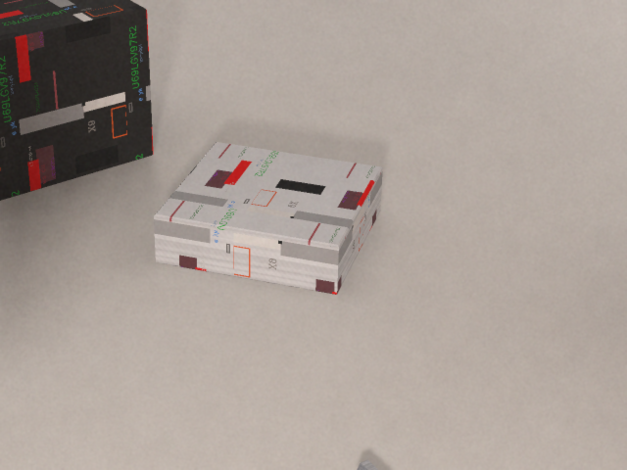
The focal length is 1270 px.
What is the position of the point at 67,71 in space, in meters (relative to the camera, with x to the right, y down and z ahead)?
(-0.116, -0.077, 0.599)

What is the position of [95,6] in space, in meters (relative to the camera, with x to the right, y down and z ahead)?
(-0.105, -0.110, 0.612)

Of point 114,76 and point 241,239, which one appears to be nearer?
point 241,239

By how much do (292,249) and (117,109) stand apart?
0.143 m

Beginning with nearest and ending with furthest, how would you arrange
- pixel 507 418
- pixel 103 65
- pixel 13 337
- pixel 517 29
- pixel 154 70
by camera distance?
1. pixel 507 418
2. pixel 13 337
3. pixel 103 65
4. pixel 154 70
5. pixel 517 29

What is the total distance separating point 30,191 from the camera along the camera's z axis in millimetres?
615

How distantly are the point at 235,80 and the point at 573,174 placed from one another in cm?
20.9

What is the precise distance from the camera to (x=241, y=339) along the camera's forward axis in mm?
511

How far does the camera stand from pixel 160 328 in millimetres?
516

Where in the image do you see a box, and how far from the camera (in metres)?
(269, 216), 0.548 metres

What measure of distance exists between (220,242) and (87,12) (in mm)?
142

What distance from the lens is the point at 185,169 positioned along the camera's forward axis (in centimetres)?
63.9

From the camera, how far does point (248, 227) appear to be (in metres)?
0.539

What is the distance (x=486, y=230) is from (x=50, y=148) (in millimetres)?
212

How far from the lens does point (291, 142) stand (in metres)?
0.669

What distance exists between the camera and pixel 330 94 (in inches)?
28.51

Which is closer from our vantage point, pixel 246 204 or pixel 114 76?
pixel 246 204

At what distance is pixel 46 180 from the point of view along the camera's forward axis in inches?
24.28
